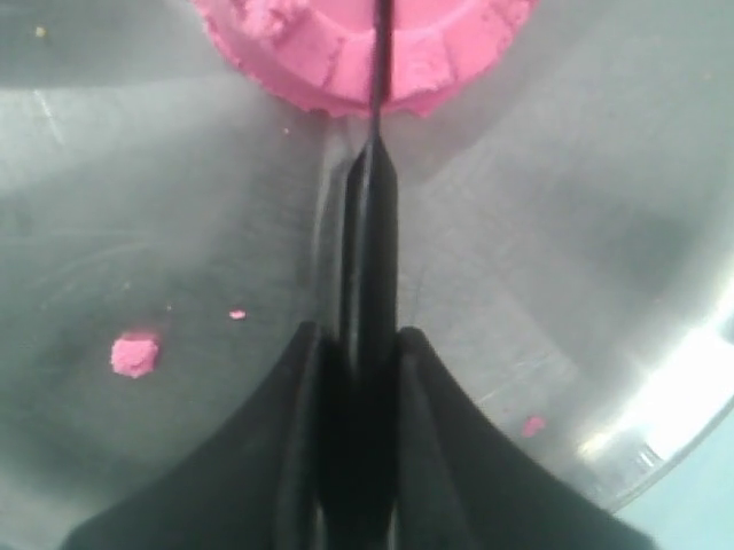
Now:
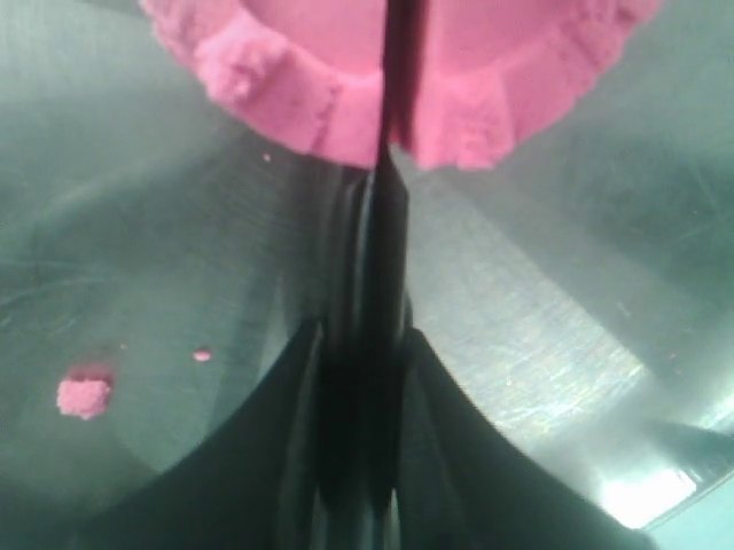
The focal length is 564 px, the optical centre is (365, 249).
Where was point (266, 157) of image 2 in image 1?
[286, 130]
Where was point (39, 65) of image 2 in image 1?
[120, 62]
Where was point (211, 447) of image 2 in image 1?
on the gripper
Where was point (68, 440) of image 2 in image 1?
[119, 399]
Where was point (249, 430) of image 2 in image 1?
on the gripper
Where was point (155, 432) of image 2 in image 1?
[196, 390]
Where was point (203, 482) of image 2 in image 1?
on the gripper
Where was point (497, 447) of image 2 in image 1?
on the gripper
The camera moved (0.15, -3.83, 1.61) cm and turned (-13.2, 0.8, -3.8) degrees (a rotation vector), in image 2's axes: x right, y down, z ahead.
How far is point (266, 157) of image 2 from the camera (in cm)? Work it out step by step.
Same point in image 1: (286, 130)
Lens distortion: small
With the camera's turn undone = (286, 130) rotated by (13.2, -0.8, 3.8) degrees = (284, -22)
Disparity in y = -22 − 157 = -179 px
Pixels from centre = -22 − 249 = -271 px
Depth = (focal length × move down − pixels from centre × move ahead) / disparity = (564 × (-3.83) − (-271) × 1.61) / (-179) = (-2160.12 − (-436.31)) / (-179) = -1723.81 / (-179) = 9.6 cm
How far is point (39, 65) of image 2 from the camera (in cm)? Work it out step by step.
Same point in image 1: (120, 62)
Lens distortion: small
With the camera's turn undone = (120, 62) rotated by (13.2, -0.8, 3.8) degrees = (100, -118)
Disparity in y = -118 − 65 = -183 px
Pixels from centre = -118 − 249 = -367 px
Depth = (focal length × move down − pixels from centre × move ahead) / disparity = (564 × (-3.83) − (-367) × 1.61) / (-183) = (-2160.12 − (-590.87)) / (-183) = -1569.25 / (-183) = 8.6 cm
